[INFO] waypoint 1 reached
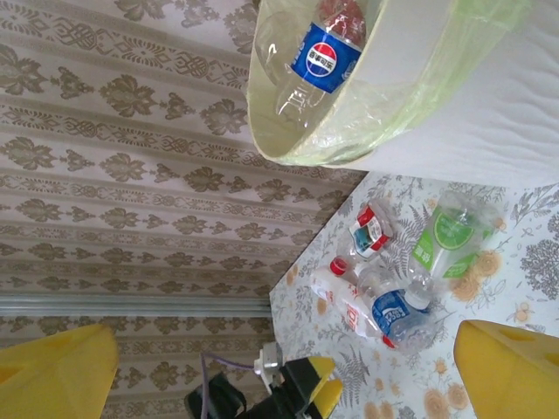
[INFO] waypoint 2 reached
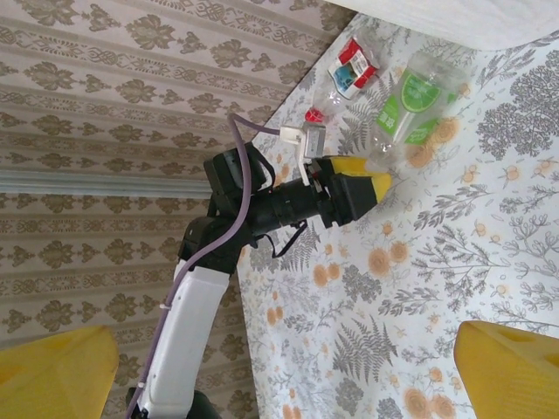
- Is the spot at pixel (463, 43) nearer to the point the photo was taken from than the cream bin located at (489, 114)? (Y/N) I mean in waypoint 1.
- Y.
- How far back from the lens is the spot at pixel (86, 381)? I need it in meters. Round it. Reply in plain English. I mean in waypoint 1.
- The spot at pixel (86, 381) lies at roughly 0.08 meters from the camera.
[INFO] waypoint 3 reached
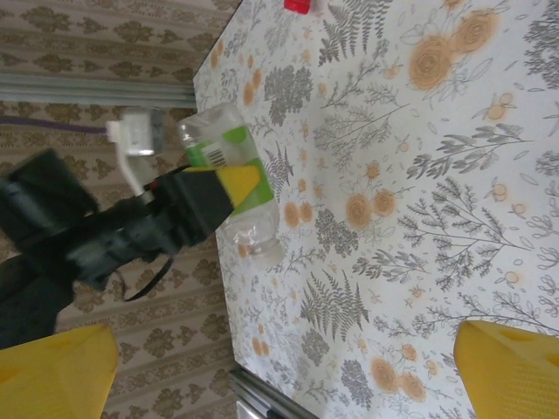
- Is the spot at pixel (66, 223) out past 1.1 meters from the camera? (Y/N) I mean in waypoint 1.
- N.
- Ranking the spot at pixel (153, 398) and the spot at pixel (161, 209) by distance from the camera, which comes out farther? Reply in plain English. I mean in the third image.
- Comparing the spot at pixel (153, 398) with the spot at pixel (161, 209), the object at greater depth is the spot at pixel (153, 398).
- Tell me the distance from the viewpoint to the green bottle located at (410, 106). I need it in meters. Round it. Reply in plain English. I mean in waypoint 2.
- From where the picture was taken, the green bottle located at (410, 106) is about 0.40 meters away.
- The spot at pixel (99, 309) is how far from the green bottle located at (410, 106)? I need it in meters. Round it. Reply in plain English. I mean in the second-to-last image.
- From the green bottle located at (410, 106) to the spot at pixel (99, 309) it is 0.79 meters.
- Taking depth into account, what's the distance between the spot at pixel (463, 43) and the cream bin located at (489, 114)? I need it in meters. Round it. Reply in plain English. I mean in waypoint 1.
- Taking depth into account, the spot at pixel (463, 43) and the cream bin located at (489, 114) are 0.07 meters apart.
